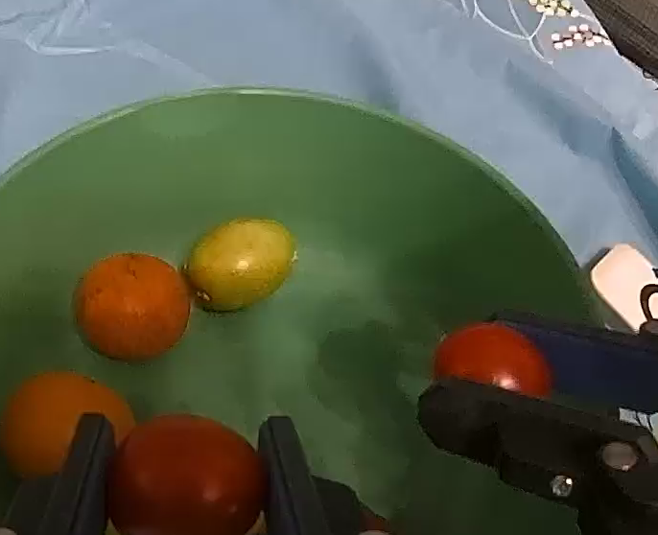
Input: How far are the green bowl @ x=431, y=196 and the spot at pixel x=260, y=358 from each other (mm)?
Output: approximately 91 mm
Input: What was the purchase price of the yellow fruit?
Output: The photo cannot show this.
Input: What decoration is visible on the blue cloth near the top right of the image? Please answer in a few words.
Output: Pale curving lines and small dots
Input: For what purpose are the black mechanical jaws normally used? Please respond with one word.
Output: Gripping
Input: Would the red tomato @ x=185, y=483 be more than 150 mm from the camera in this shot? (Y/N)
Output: N
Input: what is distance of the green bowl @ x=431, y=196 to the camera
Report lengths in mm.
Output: approximately 219 mm
